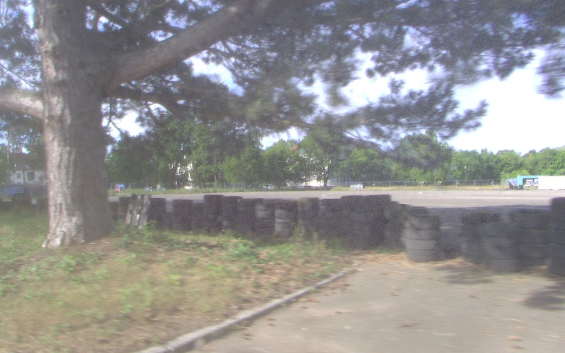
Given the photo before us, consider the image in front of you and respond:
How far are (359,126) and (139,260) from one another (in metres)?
3.60

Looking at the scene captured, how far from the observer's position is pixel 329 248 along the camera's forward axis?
935cm

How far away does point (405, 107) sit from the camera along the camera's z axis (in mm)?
11473

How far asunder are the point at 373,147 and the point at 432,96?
1.94m

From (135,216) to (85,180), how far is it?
7.49 meters

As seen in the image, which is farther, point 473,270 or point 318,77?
point 473,270

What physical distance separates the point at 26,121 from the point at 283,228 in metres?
9.68

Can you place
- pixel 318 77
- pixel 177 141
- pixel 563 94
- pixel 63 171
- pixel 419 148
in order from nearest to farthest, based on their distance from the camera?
pixel 563 94
pixel 318 77
pixel 63 171
pixel 419 148
pixel 177 141

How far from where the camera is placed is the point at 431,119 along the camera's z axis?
9827 mm

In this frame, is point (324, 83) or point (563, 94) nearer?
point (563, 94)

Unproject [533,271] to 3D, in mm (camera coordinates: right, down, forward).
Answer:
(4081, 1488, 7213)

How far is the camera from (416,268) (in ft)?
24.6

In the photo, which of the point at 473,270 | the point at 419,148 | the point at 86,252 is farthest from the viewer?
the point at 419,148

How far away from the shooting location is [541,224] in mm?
7223

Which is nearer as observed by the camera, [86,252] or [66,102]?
[86,252]

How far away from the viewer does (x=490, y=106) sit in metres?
10.1

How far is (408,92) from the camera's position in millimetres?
11423

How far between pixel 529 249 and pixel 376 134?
5.09 m

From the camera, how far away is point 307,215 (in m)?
11.3

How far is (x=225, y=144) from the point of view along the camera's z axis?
519 inches

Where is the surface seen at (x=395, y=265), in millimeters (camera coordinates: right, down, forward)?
(2030, 1539, 7887)

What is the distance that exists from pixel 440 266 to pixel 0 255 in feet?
24.2

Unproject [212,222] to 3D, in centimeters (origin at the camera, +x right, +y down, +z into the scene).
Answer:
(-209, 131, 1279)
